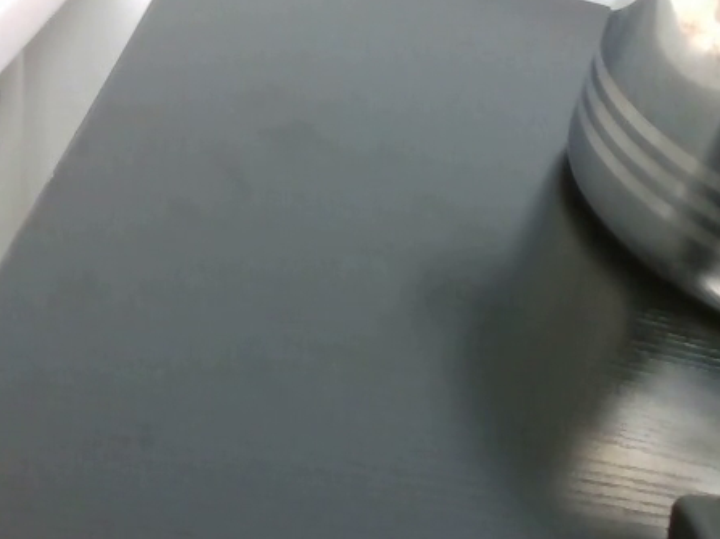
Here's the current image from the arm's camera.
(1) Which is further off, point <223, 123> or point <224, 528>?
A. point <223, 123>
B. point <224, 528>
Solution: A
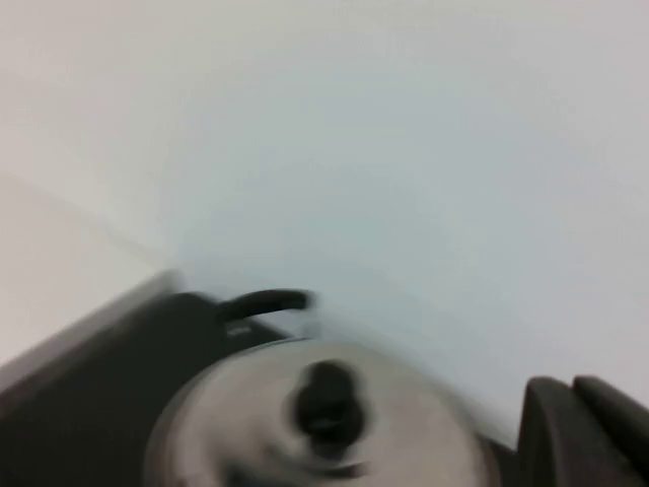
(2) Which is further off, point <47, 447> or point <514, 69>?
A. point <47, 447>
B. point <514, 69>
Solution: A
